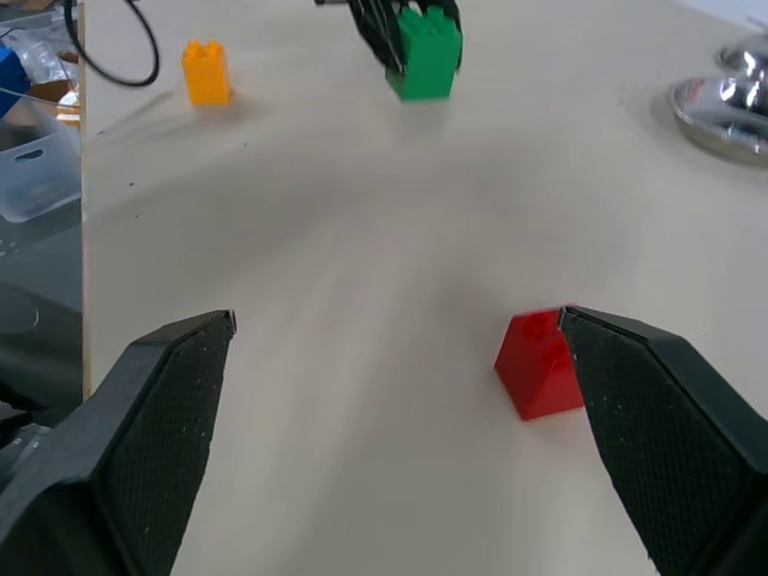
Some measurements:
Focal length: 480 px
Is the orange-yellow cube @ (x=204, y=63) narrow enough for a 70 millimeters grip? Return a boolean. True
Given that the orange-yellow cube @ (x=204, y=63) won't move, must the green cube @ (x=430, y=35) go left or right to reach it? Left.
